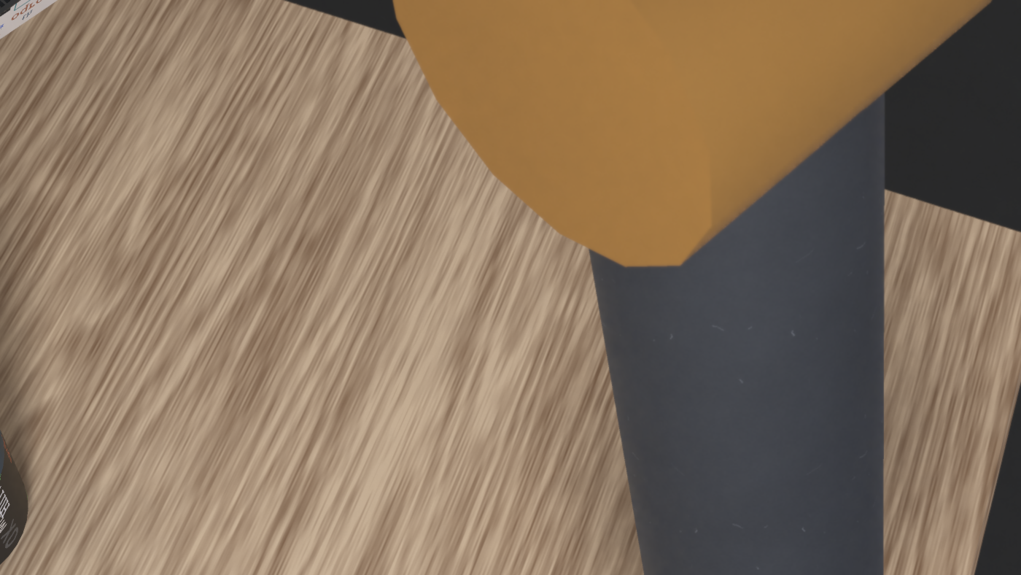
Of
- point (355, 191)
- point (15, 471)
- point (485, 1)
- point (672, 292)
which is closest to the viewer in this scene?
point (485, 1)

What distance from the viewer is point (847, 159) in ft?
1.255

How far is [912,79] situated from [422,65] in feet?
5.932

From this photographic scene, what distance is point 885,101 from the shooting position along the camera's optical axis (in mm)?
2102

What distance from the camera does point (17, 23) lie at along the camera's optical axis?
84.8cm

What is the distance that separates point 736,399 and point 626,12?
0.447ft

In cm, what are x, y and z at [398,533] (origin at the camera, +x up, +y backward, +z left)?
(-10.8, -80.6, 4.9)

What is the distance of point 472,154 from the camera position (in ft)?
2.992

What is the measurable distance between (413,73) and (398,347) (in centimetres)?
16.0

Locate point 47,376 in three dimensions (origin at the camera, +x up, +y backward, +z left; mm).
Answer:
(-41, -838, 212)

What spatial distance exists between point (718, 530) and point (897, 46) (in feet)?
0.519

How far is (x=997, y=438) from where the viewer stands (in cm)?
84.3

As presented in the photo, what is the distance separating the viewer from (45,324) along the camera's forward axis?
85.2 centimetres

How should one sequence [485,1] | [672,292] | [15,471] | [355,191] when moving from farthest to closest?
[355,191] → [15,471] → [672,292] → [485,1]

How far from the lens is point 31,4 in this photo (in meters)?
0.843

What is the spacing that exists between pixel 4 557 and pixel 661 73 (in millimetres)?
545

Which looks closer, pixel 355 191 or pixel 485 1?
pixel 485 1

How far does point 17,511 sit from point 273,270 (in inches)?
6.67

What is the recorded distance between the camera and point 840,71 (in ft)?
1.124

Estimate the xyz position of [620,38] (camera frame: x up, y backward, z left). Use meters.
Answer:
(0.044, -0.323, -0.019)

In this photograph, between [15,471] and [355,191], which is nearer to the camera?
[15,471]

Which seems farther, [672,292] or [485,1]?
[672,292]

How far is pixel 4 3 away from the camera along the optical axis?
77.7 centimetres
